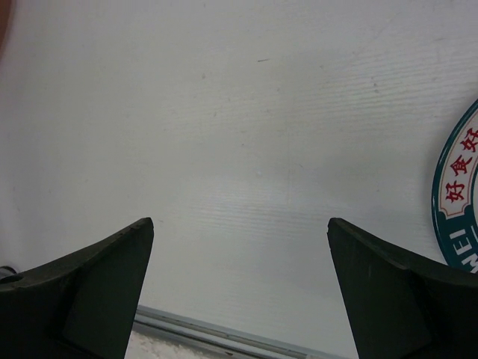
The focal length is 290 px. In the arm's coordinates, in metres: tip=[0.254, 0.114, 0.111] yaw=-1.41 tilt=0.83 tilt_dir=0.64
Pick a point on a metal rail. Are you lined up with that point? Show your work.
Metal rail: at (201, 332)
Where the gripper would land if lowered straight down: (303, 191)
Gap right in the image ≈ -0.117 m
Gap up in the image ≈ -0.170 m
Image right, in the arm's axes = (cos(yaw), sin(yaw)) = (cos(-1.41), sin(-1.41)) = (0.160, -0.987)
Image up, in the arm's axes = (-sin(yaw), cos(yaw)) = (0.987, 0.160)
Move = gap right × image right + gap up × image up = -0.117 × (0.160, -0.987) + (-0.170) × (0.987, 0.160) = (-0.187, 0.088) m
New position = tip + move = (0.254, 0.114) + (-0.187, 0.088) = (0.067, 0.202) m
Distance to move = √((-0.187)² + 0.088²) = 0.207 m
Lined up (within 0.02 m)? 0.207 ≥ 0.02, so no
